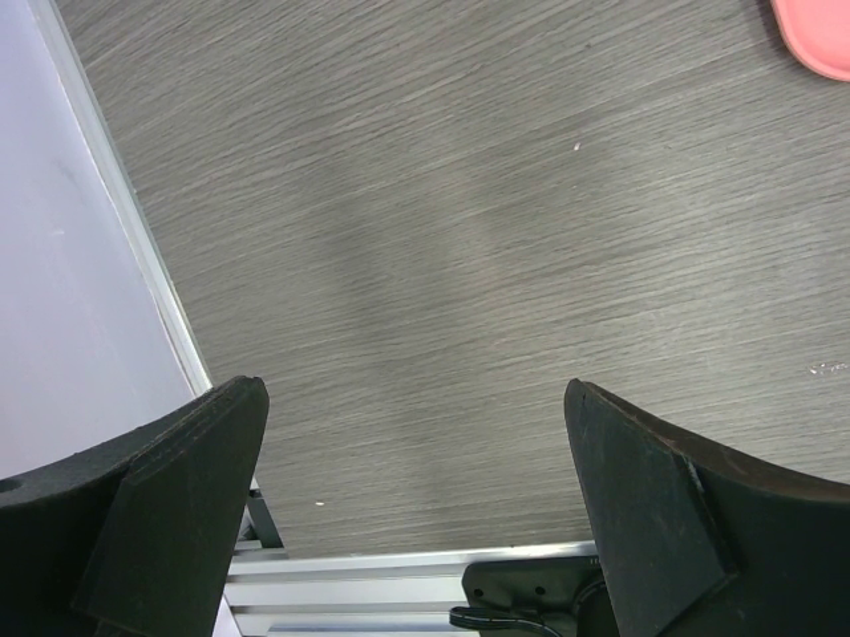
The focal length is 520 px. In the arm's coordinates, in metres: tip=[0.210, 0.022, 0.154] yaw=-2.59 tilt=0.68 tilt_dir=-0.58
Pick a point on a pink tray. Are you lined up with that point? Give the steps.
Pink tray: at (816, 25)
Where the gripper would land if it went straight down: (503, 289)
Gap right in the image ~ 0.122 m
Gap up in the image ~ 0.115 m
Image right, in the arm's axes = (cos(yaw), sin(yaw)) = (cos(-2.59), sin(-2.59)) = (-0.852, -0.524)
Image up, in the arm's axes = (-sin(yaw), cos(yaw)) = (0.524, -0.852)
Move = gap right * image right + gap up * image up = 0.122 * (-0.852, -0.524) + 0.115 * (0.524, -0.852) = (-0.044, -0.162) m
New position = tip + move = (0.210, 0.022) + (-0.044, -0.162) = (0.166, -0.140) m
Distance to move = sqrt((-0.044)**2 + (-0.162)**2) = 0.168 m
Lined up (within 0.02 m)? 0.168 >= 0.02, so no
